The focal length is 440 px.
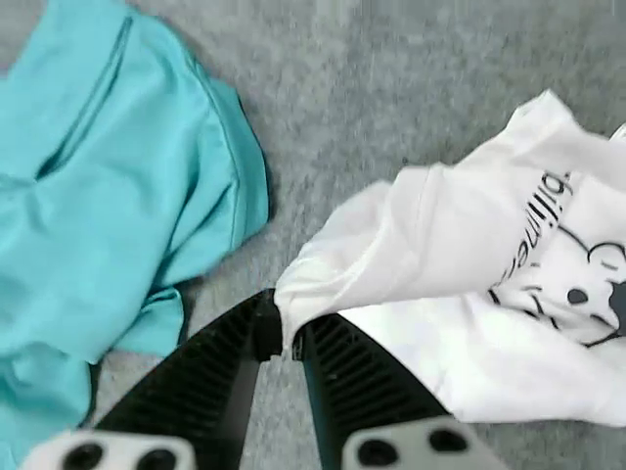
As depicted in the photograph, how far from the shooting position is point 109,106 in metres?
0.252

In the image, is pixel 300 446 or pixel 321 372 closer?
pixel 321 372

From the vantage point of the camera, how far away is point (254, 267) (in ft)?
0.880

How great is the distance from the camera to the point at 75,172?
24.9 cm

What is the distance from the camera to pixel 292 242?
0.265m

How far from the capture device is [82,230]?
0.248 m

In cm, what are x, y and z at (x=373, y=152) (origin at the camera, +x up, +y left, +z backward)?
(4.5, -4.1, -25.5)

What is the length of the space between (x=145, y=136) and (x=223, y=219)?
0.208 feet

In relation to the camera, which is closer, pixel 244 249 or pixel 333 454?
pixel 333 454

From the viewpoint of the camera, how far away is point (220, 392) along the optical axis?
0.090 meters

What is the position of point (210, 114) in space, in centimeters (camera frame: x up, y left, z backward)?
(6.1, 4.7, -23.4)

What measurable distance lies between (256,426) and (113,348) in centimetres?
10.2

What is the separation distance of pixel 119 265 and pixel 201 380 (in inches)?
6.66

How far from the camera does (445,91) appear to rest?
251 mm

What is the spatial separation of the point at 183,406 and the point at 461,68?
23.4 centimetres

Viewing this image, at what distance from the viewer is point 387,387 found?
0.301ft

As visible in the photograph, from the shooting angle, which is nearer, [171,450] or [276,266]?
[171,450]

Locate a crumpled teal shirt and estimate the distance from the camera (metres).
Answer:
(98, 176), 0.248 metres
